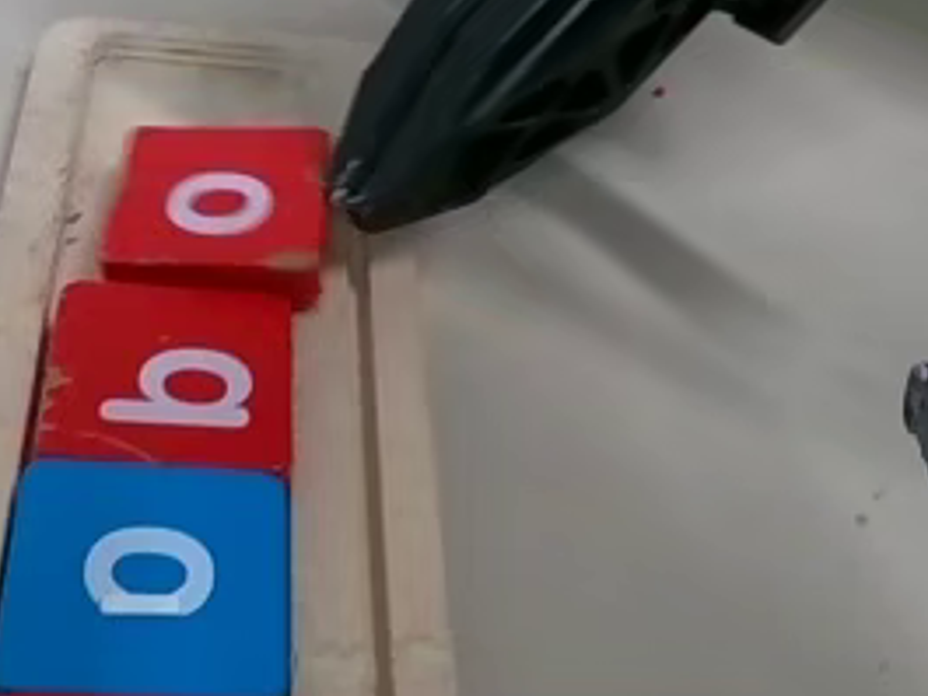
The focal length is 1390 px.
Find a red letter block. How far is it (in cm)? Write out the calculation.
Pixel: (222, 208)
Opposite edges: (119, 189), (327, 221)
Span in the image = √((327 − 119)² + (221 − 189)²) = 210 px
Physical span ≈ 3.0 cm
Depth = focal length × physical span / span in the image = 1390 × 3.0 / 210 = 19.9 cm
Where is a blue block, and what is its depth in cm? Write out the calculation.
Pixel: (145, 592)
Opposite edges: (5, 573), (288, 587)
Span in the image = √((288 − 5)² + (587 − 573)²) = 283 px
Physical span ≈ 3.1 cm
Depth = focal length × physical span / span in the image = 1390 × 3.1 / 283 = 15.2 cm
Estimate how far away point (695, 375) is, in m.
0.201
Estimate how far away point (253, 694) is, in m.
0.146
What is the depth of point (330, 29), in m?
0.253
